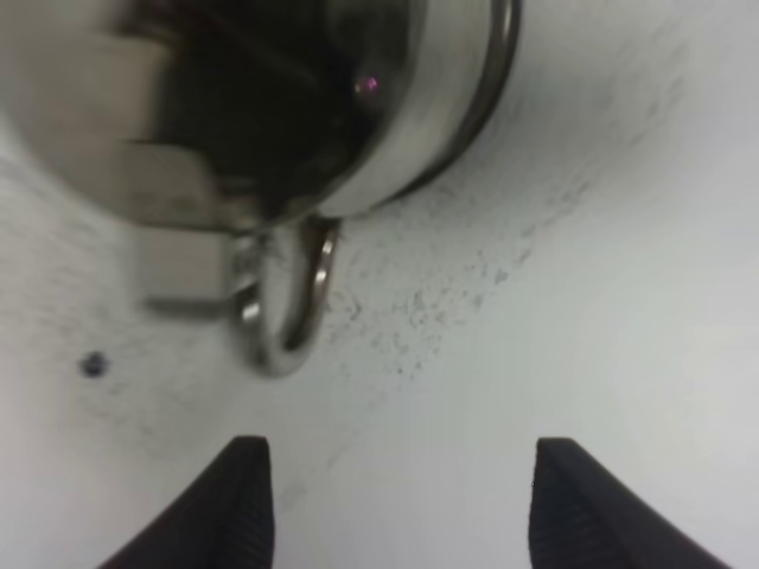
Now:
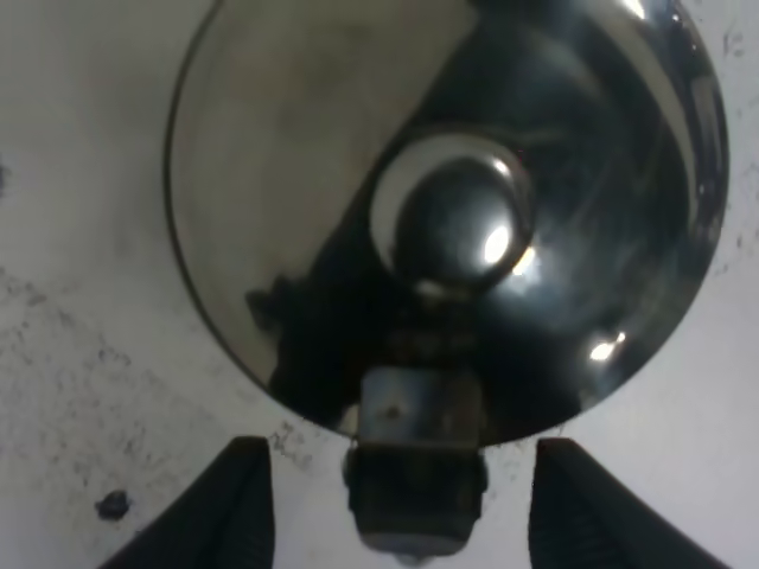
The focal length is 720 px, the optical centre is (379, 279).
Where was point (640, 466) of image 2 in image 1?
[505, 351]
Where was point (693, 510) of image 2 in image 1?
[559, 395]
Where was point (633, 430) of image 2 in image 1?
[497, 316]
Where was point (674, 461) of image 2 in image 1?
[538, 347]
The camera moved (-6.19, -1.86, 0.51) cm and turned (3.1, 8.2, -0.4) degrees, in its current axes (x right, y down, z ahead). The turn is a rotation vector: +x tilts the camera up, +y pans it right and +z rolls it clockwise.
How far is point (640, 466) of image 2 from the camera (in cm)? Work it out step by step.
Match in image 1: (505, 351)
Lens distortion: small
Corrected for the turn = (505, 351) rotated by (-3.1, -8.2, 0.4) degrees = (401, 390)
Shift in x = 401 - 640 = -239 px
Pixels from centre = 401 - 379 = 22 px
Depth = (focal length * move right - pixels from centre * move ahead) / shift = (720 * (-6.19) - 22 * 0.51) / (-239) = (-4456.8 - 11.22) / (-239) = -4468.02 / (-239) = 18.7 cm
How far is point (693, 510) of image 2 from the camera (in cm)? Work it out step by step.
Match in image 1: (559, 395)
Lens distortion: small
Corrected for the turn = (559, 395) rotated by (-3.1, -8.2, 0.4) degrees = (453, 433)
Shift in x = 453 - 693 = -240 px
Pixels from centre = 453 - 379 = 74 px
Depth = (focal length * move right - pixels from centre * move ahead) / shift = (720 * (-6.19) - 74 * 0.51) / (-240) = (-4456.8 - 37.74) / (-240) = -4494.54 / (-240) = 18.7 cm
